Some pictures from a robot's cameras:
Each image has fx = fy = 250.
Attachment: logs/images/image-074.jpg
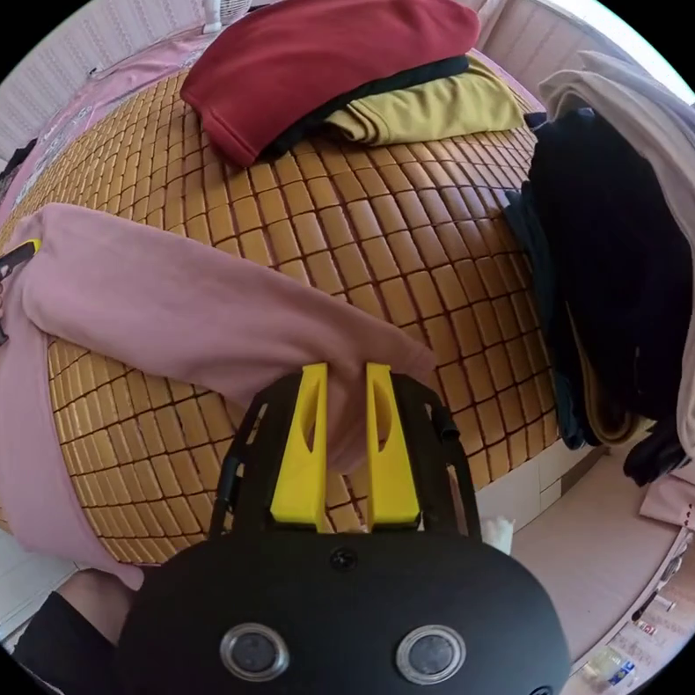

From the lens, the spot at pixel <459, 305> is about nineteen centimetres away.
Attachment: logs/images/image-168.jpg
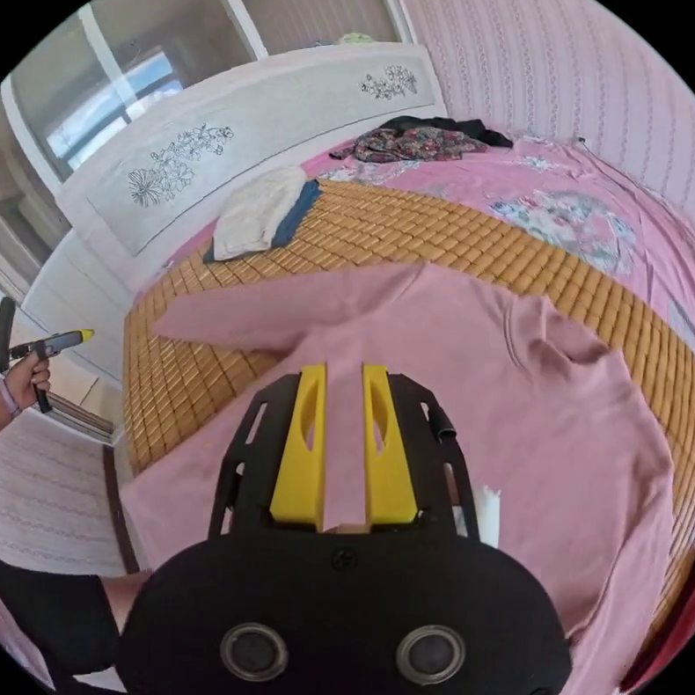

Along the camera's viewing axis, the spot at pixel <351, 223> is forty-eight centimetres out.
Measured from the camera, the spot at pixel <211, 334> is forty centimetres away.
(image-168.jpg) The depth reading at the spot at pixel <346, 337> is thirty centimetres.
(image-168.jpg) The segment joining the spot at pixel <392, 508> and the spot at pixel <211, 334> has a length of forty-four centimetres.
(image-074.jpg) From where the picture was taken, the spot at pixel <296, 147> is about twenty centimetres away.
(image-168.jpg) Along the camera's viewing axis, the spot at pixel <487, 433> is twenty centimetres out.
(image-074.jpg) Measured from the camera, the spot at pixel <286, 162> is twenty centimetres away.
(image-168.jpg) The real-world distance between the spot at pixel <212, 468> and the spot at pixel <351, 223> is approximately fifty centimetres.
